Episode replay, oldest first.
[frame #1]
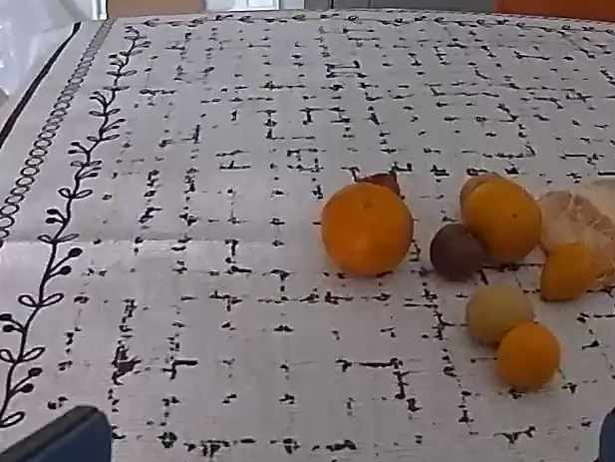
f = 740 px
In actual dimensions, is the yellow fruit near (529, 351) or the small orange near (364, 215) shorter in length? yellow fruit
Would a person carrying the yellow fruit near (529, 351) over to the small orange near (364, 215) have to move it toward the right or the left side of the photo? left
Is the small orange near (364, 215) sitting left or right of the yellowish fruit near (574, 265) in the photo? left
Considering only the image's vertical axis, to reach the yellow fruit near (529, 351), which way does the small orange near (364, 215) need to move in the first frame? down
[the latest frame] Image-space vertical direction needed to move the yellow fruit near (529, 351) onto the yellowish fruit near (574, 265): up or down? up
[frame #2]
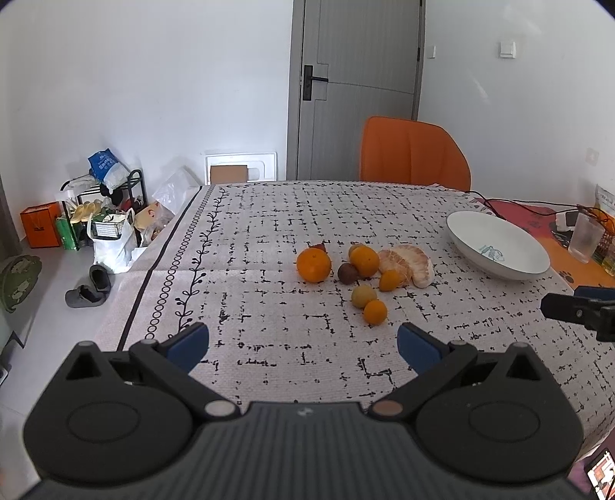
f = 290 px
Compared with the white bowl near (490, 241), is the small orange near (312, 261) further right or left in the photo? left
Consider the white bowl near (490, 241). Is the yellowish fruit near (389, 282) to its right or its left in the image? left
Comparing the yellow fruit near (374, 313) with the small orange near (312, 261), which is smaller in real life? yellow fruit
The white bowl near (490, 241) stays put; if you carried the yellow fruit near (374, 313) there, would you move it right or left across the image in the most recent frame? right
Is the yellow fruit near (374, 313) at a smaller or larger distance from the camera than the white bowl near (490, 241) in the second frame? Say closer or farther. closer
